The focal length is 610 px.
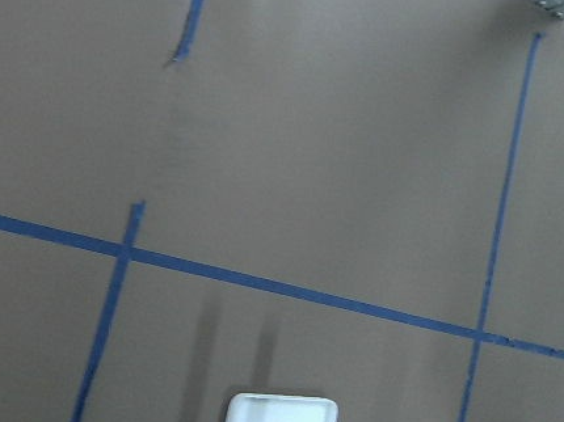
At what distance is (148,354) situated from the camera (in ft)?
1.530

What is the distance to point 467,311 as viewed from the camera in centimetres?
65.7

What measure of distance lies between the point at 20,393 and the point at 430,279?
1.303 feet

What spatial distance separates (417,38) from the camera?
612mm

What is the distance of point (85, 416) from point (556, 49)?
0.642m

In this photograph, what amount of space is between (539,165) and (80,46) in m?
0.527

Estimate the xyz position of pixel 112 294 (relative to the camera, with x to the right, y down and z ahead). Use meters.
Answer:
(-0.127, 0.062, 0.449)

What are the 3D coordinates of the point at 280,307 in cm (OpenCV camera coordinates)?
(-0.2, 8.3, 53.1)

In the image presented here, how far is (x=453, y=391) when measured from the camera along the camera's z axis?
648 millimetres

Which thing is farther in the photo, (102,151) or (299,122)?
(299,122)

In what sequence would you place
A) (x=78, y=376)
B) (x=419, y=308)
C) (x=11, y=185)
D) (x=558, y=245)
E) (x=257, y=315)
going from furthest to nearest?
(x=558, y=245) > (x=419, y=308) > (x=257, y=315) > (x=78, y=376) > (x=11, y=185)

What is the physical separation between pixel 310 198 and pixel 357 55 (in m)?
0.143

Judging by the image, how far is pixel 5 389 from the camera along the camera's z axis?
0.410 m

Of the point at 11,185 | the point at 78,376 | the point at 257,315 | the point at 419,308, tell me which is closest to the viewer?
the point at 11,185

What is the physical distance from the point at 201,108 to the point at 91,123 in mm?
91

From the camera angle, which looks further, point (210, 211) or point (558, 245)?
point (558, 245)

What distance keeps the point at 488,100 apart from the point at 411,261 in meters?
0.201

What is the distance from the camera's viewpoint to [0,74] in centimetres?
40.2

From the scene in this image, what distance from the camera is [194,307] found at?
0.486 m

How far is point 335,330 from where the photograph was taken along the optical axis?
0.563 m

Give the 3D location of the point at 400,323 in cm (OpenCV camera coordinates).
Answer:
(11.4, 10.8, 60.7)

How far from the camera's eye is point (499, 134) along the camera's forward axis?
2.229 ft

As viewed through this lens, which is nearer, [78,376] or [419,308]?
[78,376]
